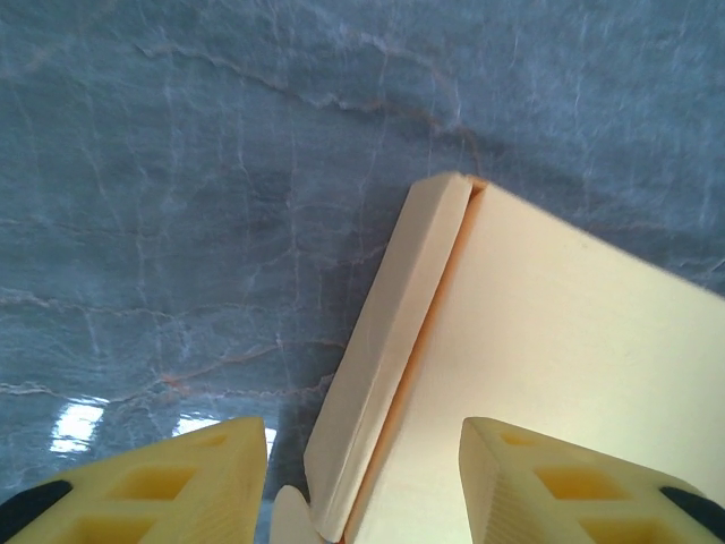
- Quick sanity check: is the box located at (555,340) closer than 2.9 centimetres to the end effector tips? Format: JSON
- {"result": false}
